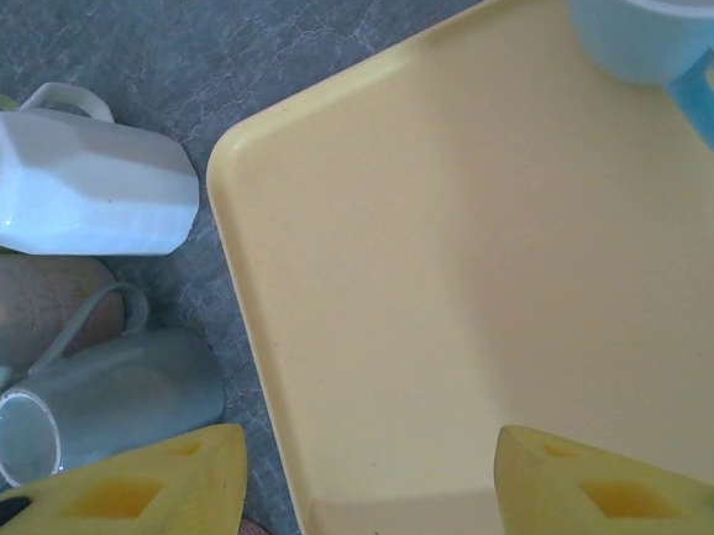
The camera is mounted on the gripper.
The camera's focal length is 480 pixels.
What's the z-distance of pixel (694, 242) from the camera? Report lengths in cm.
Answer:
20.9 centimetres.
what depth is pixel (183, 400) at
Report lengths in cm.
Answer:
28.8 centimetres.
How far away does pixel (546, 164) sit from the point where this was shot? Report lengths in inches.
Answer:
9.1 inches.
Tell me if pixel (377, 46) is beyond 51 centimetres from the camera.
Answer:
No.
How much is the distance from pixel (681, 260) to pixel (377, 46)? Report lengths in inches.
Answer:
7.4 inches.
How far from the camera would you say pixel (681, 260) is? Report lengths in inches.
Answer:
8.3 inches.
